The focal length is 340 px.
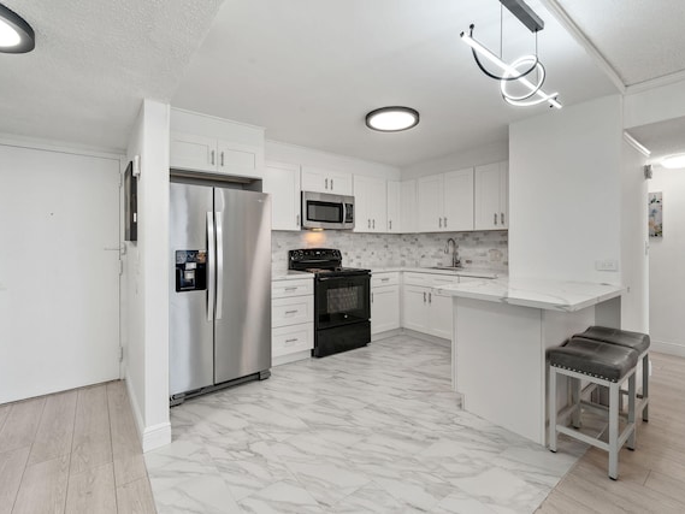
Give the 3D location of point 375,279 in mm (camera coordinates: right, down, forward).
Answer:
(431, 298, 4464)

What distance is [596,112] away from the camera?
2.71m

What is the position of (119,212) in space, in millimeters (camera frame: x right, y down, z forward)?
(-2130, -428, 3363)

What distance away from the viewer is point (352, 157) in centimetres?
464

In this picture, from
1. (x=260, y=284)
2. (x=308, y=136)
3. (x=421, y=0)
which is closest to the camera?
(x=421, y=0)

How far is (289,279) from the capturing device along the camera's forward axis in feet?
12.2

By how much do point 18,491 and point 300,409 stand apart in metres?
1.59

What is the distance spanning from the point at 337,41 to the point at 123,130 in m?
1.90

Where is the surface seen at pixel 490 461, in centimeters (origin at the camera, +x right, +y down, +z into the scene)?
(86, 119, 196)

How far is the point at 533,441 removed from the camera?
2146 millimetres

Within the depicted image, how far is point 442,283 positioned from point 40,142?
4230 mm

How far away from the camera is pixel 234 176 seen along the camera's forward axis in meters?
3.41

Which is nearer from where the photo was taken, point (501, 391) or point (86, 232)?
point (501, 391)

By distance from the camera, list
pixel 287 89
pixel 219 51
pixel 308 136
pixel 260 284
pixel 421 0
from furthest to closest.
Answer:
pixel 308 136 → pixel 260 284 → pixel 287 89 → pixel 219 51 → pixel 421 0

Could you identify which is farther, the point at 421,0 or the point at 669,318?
the point at 669,318

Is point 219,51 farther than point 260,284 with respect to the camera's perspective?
No

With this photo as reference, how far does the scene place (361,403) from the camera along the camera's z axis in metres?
2.74

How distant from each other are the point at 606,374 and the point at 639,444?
73cm

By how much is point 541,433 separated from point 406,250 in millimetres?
3557

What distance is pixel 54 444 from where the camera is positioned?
2.28 metres

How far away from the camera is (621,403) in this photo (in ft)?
8.15

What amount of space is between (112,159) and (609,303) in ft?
15.2

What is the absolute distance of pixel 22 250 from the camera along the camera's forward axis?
298 cm
